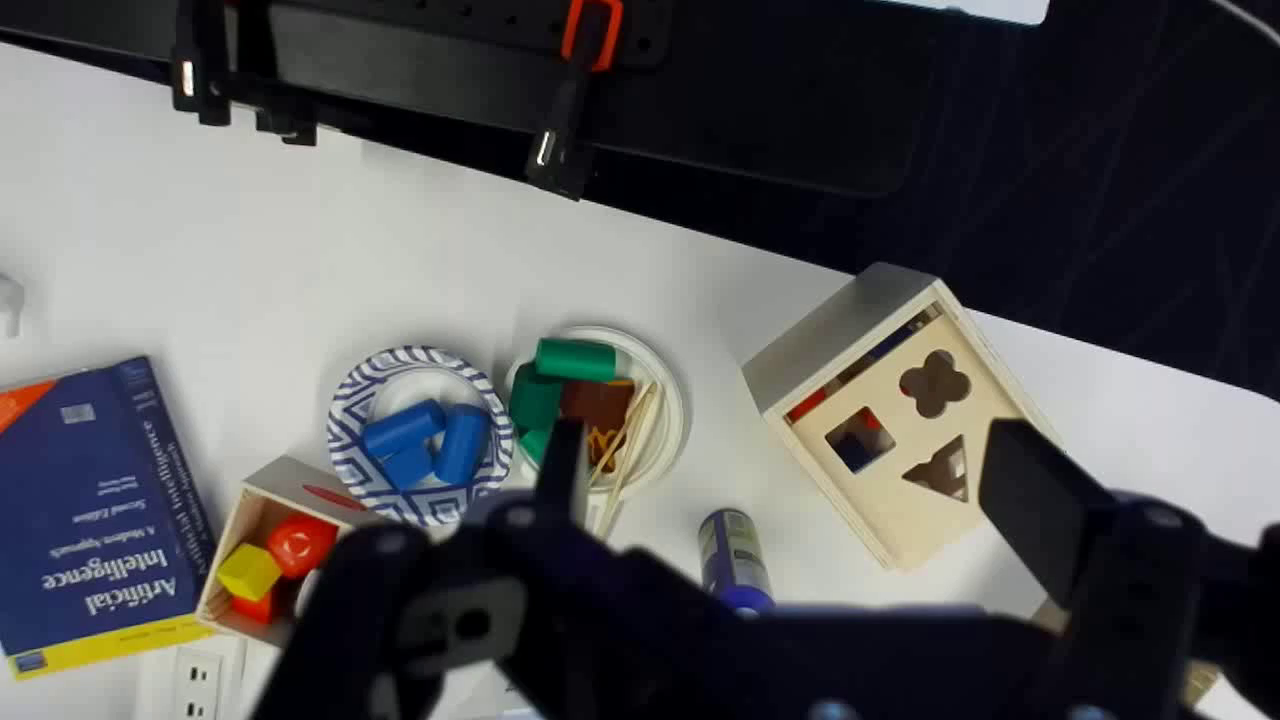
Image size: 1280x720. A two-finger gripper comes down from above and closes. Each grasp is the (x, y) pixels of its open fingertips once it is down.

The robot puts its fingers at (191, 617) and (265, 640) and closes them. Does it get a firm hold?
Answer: No

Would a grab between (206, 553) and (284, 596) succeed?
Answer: Yes

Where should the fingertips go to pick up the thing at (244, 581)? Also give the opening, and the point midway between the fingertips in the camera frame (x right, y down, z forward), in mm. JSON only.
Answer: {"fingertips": [[205, 541], [294, 586]], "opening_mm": 81, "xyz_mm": [-327, 167, 608]}

